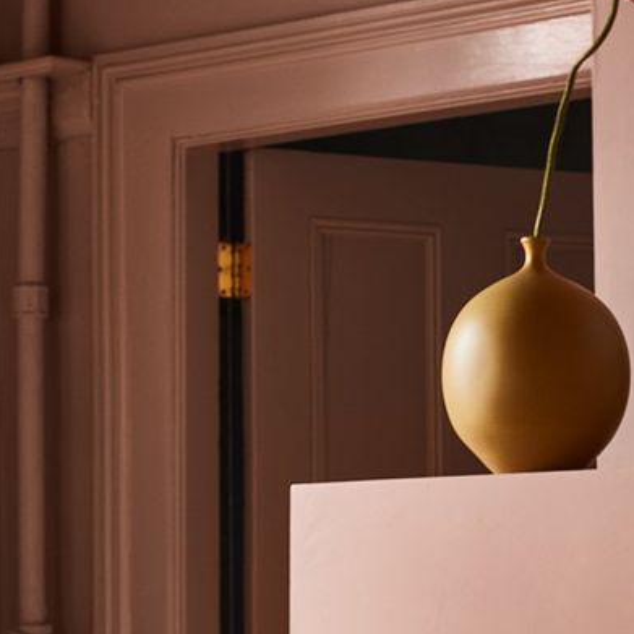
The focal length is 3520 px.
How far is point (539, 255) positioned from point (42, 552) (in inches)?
92.6

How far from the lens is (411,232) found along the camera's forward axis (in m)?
6.42

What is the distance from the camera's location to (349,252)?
20.8 feet

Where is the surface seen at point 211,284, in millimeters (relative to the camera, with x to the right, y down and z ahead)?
(-183, -56, 6111)

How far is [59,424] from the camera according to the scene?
20.5 ft

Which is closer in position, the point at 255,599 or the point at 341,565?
the point at 341,565

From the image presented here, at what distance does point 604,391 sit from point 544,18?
1712 mm

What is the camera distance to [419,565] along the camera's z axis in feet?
12.7

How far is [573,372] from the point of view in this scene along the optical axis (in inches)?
149

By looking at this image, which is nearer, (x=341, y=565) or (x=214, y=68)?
(x=341, y=565)

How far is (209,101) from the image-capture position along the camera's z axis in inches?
236

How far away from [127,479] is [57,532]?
243 mm

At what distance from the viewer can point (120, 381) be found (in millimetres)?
6068

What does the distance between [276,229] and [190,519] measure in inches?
22.1

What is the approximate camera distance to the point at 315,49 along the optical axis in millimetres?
5812

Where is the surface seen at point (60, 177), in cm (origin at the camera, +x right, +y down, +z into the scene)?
(-46, -25, 627)

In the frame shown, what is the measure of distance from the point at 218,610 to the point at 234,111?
859 mm

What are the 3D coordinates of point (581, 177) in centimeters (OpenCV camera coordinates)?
(51, -27, 681)

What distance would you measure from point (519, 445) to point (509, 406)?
46 millimetres

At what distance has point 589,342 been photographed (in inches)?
149

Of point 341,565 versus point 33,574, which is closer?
point 341,565
